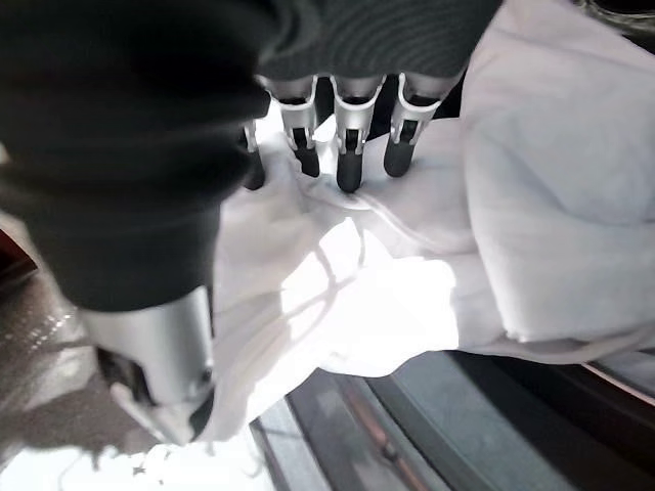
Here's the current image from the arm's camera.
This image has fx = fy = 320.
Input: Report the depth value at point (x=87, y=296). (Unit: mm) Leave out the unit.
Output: 64
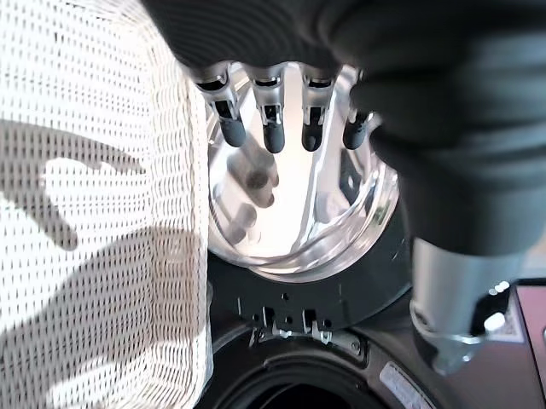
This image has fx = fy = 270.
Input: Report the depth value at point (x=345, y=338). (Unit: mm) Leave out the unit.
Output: 343
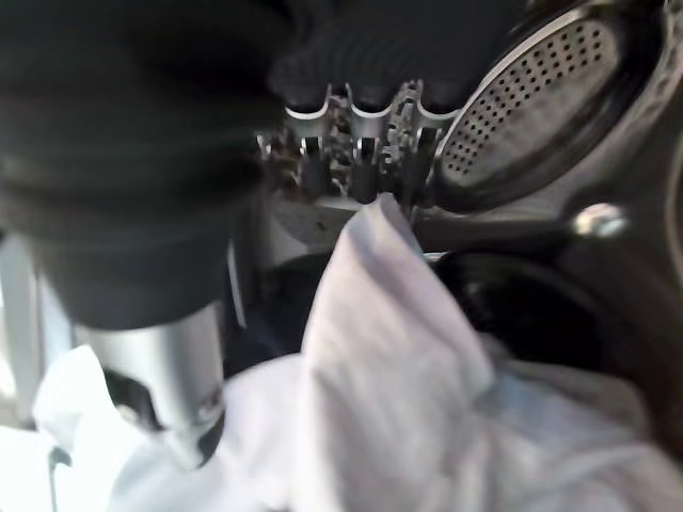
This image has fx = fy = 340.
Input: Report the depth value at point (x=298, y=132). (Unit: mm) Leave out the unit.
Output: 140
